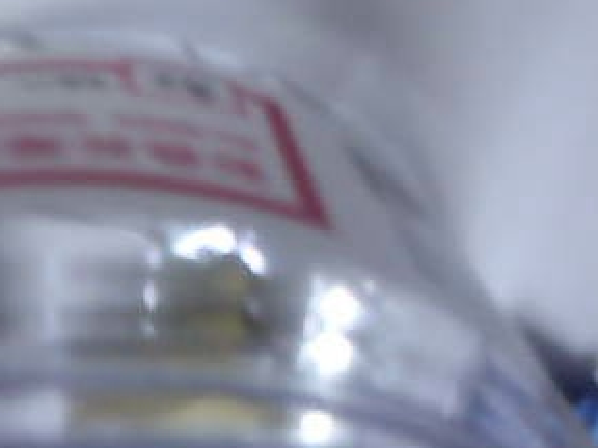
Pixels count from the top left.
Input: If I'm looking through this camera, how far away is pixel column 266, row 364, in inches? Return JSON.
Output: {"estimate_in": 4.4}
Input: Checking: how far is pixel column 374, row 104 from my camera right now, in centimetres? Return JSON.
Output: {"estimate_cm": 10.8}
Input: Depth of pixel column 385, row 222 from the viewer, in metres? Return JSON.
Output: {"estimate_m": 0.113}
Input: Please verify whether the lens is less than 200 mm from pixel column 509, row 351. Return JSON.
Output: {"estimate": true}
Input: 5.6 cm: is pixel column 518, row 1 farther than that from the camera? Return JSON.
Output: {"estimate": true}
